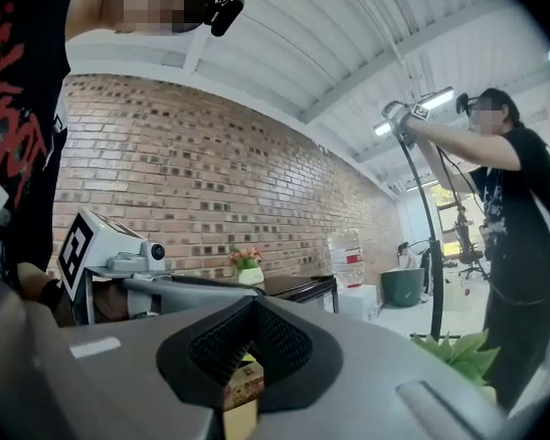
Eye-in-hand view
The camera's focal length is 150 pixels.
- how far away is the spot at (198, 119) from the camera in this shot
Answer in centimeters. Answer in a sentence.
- In camera coordinates, the spot at (198, 119) has a depth of 85.5 centimeters.
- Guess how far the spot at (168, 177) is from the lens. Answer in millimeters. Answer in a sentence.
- The spot at (168, 177) has a depth from the camera of 670 millimeters.
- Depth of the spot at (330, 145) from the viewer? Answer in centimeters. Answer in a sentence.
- Relative to the camera, the spot at (330, 145) sits at a depth of 208.4 centimeters.
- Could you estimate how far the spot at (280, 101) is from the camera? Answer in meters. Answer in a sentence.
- The range from the camera to the spot at (280, 101) is 1.632 meters.
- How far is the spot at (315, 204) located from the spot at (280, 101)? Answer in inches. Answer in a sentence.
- The real-world distance between the spot at (315, 204) and the spot at (280, 101) is approximately 53.5 inches.
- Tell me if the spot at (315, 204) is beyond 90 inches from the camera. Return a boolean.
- False
